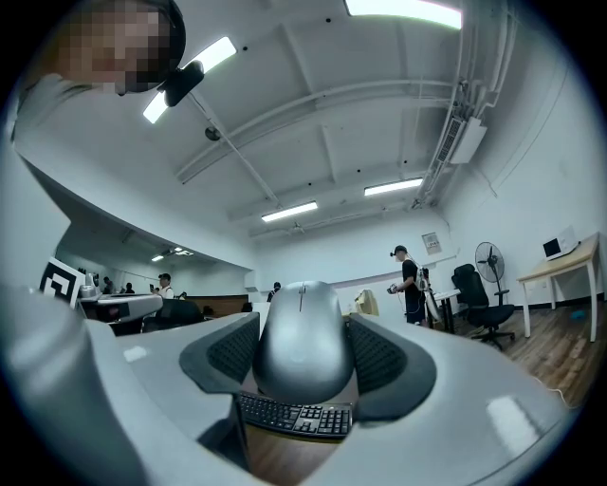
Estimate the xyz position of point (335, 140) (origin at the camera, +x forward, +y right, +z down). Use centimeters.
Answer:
(219.7, 57.6, -184.3)

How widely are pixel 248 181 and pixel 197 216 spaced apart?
1.381 meters

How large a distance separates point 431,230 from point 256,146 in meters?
4.814

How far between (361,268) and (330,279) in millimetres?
911

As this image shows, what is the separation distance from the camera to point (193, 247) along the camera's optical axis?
2563 mm

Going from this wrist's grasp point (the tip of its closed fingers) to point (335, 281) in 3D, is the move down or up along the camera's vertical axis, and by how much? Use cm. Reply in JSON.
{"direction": "down", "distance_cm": 99.0}

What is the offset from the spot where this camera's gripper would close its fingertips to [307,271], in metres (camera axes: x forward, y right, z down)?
(4.017, 0.149, 0.748)

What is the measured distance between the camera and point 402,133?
197.9 centimetres

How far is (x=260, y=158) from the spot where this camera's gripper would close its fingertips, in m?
2.957

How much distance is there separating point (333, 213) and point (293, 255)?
68.56 inches

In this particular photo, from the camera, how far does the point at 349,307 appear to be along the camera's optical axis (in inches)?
138.50

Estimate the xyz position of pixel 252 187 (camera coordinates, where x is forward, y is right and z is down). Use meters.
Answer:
(3.035, -1.136, -1.272)

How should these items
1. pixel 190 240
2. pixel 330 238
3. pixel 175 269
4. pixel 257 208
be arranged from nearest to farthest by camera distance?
pixel 190 240, pixel 257 208, pixel 330 238, pixel 175 269

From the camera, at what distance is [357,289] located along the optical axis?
3.611 metres

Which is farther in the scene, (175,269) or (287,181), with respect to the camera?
(175,269)

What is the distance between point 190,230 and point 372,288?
179.09 inches

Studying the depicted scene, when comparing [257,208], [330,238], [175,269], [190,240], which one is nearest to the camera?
[190,240]

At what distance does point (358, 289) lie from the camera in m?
3.607

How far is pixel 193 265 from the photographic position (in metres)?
5.477

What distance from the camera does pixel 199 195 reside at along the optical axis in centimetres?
284.3

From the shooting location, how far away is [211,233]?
306.9 centimetres

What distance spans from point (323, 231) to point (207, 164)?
3401 millimetres

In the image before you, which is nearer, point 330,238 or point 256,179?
point 256,179

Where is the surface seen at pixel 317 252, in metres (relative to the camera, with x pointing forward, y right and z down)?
(4.196, 0.423, 0.251)

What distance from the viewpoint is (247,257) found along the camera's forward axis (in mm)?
4175

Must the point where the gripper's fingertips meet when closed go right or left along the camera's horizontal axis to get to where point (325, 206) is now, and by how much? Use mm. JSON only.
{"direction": "right", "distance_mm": 621}

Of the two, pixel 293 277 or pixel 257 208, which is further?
pixel 293 277
